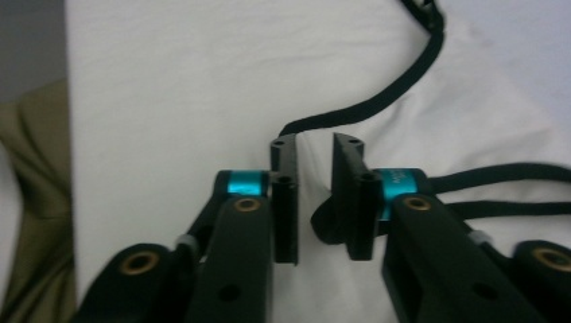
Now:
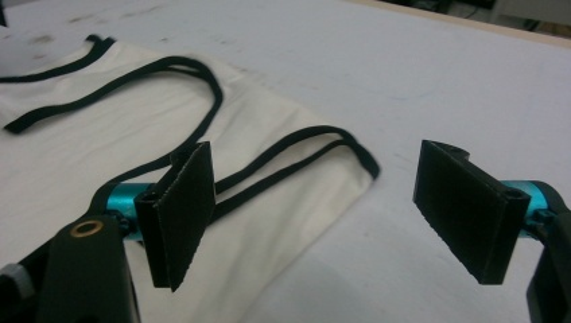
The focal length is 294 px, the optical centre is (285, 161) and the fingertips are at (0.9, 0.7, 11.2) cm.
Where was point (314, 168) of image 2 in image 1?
[540, 222]
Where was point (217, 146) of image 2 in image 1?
[419, 123]
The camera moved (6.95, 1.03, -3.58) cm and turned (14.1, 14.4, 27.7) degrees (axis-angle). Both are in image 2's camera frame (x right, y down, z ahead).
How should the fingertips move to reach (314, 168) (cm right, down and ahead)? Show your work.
Same point in image 1: (540, 222)
Lens distortion: small
Corrected for the turn = (540, 222) rotated by (-14.1, -14.4, -27.7) degrees = (453, 186)
Parallax in x = 453 - 314 = 139 px
Pixels from centre = 453 - 285 = 168 px
Depth = (focal length × move right - pixels from centre × move ahead) / parallax = (294 × 6.95 - 168 × (-3.58)) / 139 = (2043.3 - (-601.44)) / 139 = 2644.74 / 139 = 19.0 cm
Right of the camera = (x - centre x) × depth / focal length = (314 - 285) × 19.0 / 294 = 1.9 cm
Down from the camera = (y - centre y) × depth / focal length = (168 - 161) × 19.0 / 294 = 0.5 cm
Offset = (right, down, depth) - fingertips = (1.9, 0.5, 19.0) - (0.9, 0.7, 11.2) = (1.0, -0.2, 7.8) cm
Would closing now pinch that exact spot? no
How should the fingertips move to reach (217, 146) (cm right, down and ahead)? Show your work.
Same point in image 1: (419, 123)
Lens distortion: small
Corrected for the turn = (419, 123) rotated by (-14.1, -14.4, -27.7) degrees = (325, 157)
Parallax in x = 325 - 217 = 108 px
Pixels from centre = 325 - 285 = 40 px
Depth = (focal length × move right - pixels from centre × move ahead) / parallax = (294 × 6.95 - 40 × (-3.58)) / 108 = (2043.3 - (-143.2)) / 108 = 2186.5 / 108 = 20.2 cm
Right of the camera = (x - centre x) × depth / focal length = (217 - 285) × 20.2 / 294 = -4.7 cm
Down from the camera = (y - centre y) × depth / focal length = (146 - 161) × 20.2 / 294 = -1.0 cm
Offset = (right, down, depth) - fingertips = (-4.7, -1.0, 20.2) - (0.9, 0.7, 11.2) = (-5.6, -1.7, 9.0) cm
Would closing now pinch that exact spot? no
